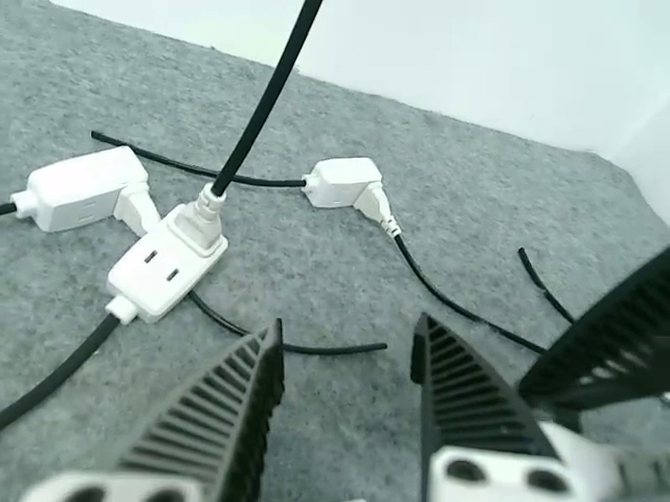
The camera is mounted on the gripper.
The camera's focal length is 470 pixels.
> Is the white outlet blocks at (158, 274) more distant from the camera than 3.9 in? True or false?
true
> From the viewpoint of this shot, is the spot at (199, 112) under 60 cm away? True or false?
true
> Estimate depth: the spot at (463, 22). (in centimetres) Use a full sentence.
Relative to the camera, the spot at (463, 22) sits at a depth of 46.6 cm.
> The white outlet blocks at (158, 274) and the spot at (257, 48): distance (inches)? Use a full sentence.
Taking depth into account, the white outlet blocks at (158, 274) and the spot at (257, 48) are 11.6 in apart.
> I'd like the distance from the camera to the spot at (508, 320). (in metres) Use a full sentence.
Measured from the camera, the spot at (508, 320) is 0.327 m away.
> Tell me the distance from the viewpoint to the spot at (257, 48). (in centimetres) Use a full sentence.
From the lens, the spot at (257, 48) is about 42.5 cm away.
